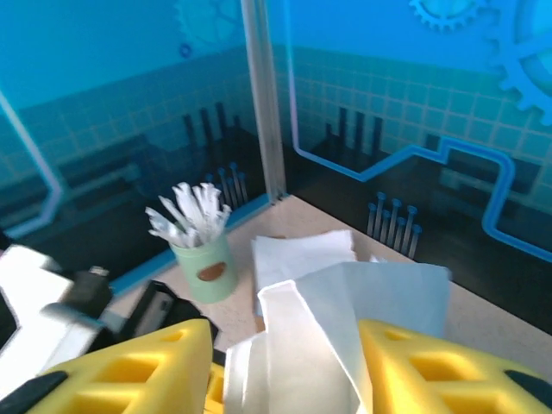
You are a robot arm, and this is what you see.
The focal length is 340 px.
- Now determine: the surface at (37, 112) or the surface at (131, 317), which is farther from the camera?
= surface at (37, 112)
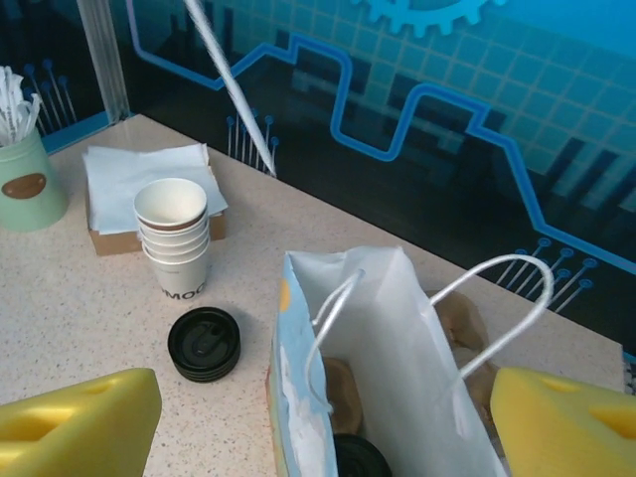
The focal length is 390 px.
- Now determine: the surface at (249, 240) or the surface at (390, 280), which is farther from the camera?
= surface at (249, 240)
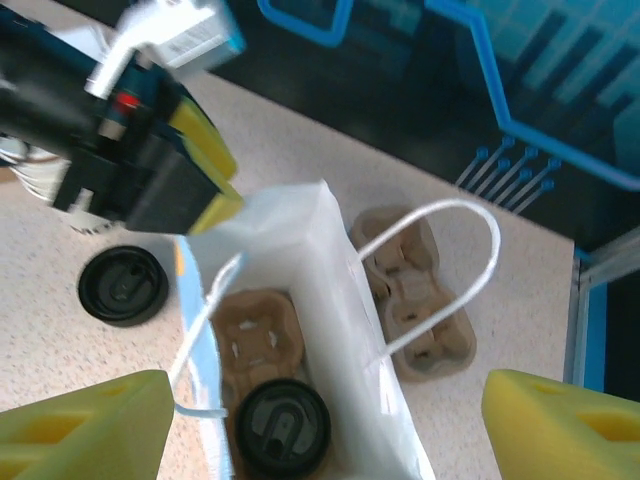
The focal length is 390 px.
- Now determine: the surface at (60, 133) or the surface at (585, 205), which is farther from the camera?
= surface at (585, 205)
